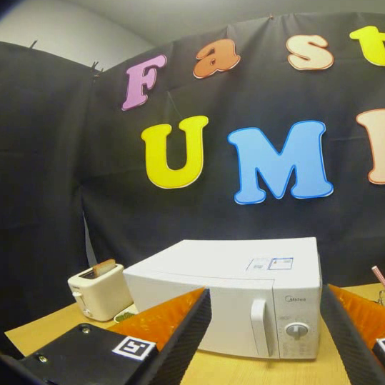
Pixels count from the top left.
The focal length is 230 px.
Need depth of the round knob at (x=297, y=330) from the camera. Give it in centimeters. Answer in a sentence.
The range from the camera to the round knob at (x=297, y=330) is 30.1cm.
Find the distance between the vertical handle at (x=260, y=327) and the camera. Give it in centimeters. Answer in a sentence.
The camera sees the vertical handle at (x=260, y=327) at a depth of 32.3cm.
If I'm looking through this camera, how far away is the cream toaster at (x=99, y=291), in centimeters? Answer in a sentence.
The camera is separated from the cream toaster at (x=99, y=291) by 63.8cm.
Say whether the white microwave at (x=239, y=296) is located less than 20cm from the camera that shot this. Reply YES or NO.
NO
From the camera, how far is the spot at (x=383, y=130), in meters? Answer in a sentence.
From the lens, the spot at (x=383, y=130) is about 0.551m away.
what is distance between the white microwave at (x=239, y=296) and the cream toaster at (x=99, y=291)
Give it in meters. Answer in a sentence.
Taking depth into account, the white microwave at (x=239, y=296) and the cream toaster at (x=99, y=291) are 0.502m apart.
